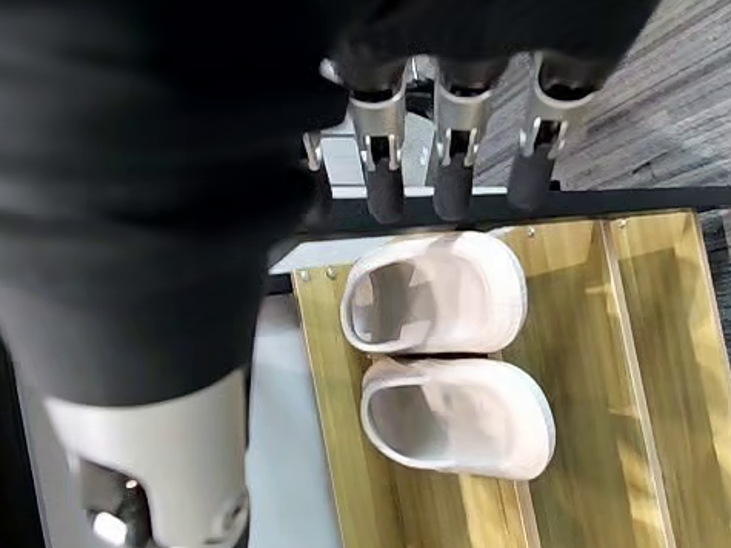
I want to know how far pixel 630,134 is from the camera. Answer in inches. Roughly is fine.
28
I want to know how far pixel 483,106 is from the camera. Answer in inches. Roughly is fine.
6
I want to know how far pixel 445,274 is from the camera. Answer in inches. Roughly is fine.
15
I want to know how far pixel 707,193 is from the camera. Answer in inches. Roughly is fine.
21
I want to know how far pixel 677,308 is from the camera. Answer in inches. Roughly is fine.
23
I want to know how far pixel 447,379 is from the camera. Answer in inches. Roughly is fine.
15
